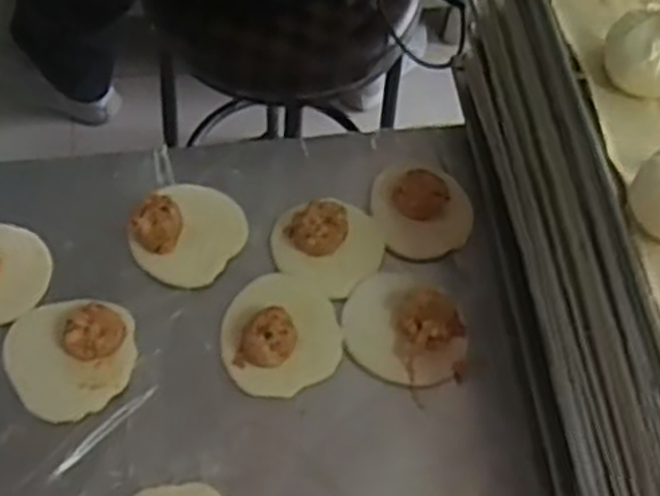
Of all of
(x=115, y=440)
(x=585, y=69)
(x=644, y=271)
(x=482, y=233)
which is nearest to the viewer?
(x=644, y=271)

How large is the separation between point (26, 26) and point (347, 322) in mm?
1111

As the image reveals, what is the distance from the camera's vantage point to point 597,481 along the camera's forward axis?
0.52 m

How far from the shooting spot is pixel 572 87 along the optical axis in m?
0.53

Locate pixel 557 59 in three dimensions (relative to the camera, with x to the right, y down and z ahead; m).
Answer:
(0.146, -0.121, 0.549)

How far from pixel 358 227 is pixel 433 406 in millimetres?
148

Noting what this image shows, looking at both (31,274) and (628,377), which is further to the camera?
(31,274)

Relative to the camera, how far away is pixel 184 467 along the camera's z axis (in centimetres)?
57.4

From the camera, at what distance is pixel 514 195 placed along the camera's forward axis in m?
0.63

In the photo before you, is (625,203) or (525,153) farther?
(525,153)

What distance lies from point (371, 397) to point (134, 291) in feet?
0.63

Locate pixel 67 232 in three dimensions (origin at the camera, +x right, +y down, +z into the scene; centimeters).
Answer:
(-20.3, -1.2, 65.8)

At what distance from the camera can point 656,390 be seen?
1.483 ft

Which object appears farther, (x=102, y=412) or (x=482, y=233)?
(x=482, y=233)

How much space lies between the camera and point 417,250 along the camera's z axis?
2.183 ft

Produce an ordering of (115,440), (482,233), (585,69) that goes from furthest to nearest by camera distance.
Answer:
1. (482,233)
2. (115,440)
3. (585,69)

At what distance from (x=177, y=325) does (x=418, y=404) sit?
0.18 meters

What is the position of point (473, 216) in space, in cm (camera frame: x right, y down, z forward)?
(11.3, -2.5, 67.5)

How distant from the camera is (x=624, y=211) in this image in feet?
1.56

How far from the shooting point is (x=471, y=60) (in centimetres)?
69.2

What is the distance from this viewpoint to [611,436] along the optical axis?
50.5 cm

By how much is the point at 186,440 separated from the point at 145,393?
1.77 inches

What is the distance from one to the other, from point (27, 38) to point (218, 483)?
1.18 metres
